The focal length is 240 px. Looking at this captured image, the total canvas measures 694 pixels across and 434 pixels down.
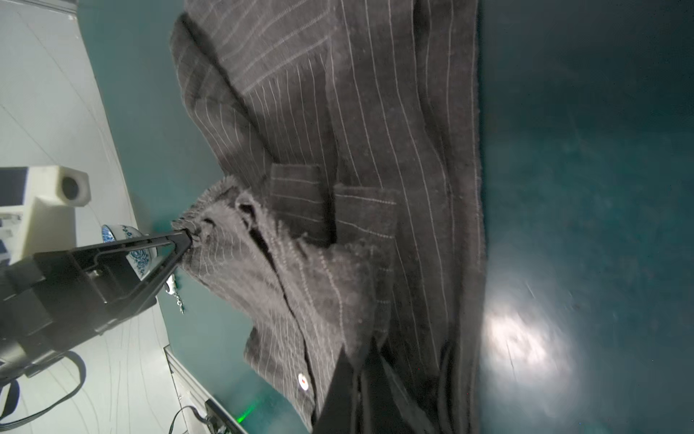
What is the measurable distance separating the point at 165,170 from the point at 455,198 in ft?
1.414

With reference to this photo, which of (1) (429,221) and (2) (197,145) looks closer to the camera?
(1) (429,221)

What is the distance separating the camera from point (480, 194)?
13.5cm

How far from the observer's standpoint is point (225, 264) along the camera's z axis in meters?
0.207

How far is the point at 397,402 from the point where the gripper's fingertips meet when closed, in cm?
5.6

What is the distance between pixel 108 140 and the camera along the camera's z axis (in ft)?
1.655

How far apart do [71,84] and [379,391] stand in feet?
2.353

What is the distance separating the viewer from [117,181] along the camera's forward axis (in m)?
0.522

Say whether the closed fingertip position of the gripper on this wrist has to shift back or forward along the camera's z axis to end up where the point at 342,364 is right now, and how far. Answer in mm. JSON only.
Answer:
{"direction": "back", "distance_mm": 18}

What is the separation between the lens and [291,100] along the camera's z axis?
0.608ft

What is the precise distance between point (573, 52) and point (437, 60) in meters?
0.058

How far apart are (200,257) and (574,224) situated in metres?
0.272

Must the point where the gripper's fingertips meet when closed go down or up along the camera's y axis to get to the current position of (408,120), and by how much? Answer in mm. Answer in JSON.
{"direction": "up", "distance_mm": 97}

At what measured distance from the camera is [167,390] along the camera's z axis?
666mm

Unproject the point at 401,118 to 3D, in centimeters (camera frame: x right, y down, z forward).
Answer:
(2.7, -4.8, 13.6)

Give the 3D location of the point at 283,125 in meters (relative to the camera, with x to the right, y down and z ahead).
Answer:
(-0.056, -0.065, 0.197)

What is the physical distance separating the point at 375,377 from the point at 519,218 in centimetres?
11.2

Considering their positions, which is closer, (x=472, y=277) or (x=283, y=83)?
(x=472, y=277)

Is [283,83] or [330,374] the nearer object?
[330,374]

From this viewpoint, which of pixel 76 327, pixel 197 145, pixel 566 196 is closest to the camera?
pixel 566 196

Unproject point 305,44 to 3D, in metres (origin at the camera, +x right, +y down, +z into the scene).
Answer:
(-0.032, -0.104, 0.162)

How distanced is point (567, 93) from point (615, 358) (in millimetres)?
125

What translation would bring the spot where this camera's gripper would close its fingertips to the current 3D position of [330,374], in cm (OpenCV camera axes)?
(-1.2, 4.0, 4.9)

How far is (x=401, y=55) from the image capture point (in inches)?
5.05

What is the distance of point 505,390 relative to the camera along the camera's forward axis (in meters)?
0.157

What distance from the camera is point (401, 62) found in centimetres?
12.9

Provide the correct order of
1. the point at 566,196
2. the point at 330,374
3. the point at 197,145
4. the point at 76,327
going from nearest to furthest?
the point at 566,196 < the point at 330,374 < the point at 76,327 < the point at 197,145
